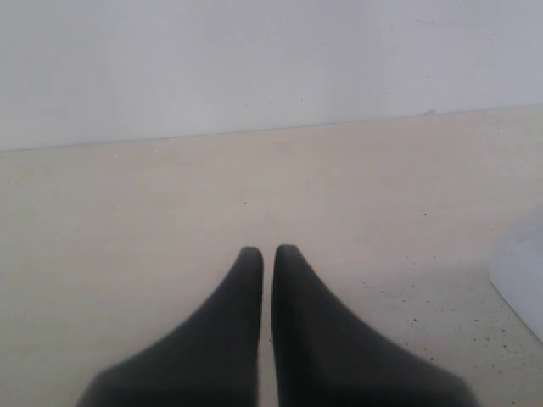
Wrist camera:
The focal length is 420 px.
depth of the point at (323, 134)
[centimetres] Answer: 70.3
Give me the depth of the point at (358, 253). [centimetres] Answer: 43.2
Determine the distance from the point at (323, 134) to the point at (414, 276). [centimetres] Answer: 35.2
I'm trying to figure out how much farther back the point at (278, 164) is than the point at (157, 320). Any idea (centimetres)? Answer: 24.2
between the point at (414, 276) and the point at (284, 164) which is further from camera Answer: point at (284, 164)
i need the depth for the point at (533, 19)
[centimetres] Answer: 67.1
